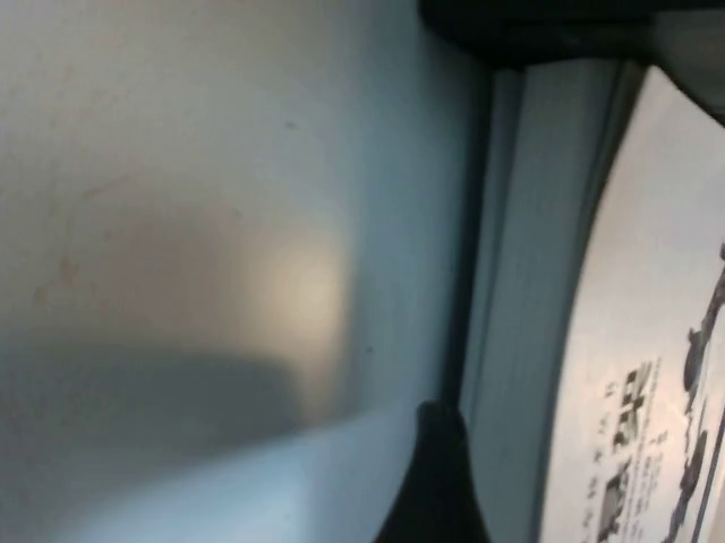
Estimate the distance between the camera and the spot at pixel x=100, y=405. about 4.1 inches
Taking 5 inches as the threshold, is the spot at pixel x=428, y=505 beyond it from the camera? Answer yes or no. no
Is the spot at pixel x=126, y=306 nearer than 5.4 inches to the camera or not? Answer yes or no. yes
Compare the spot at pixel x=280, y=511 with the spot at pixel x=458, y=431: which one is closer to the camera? the spot at pixel x=458, y=431
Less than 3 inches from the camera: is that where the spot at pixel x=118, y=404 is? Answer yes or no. no
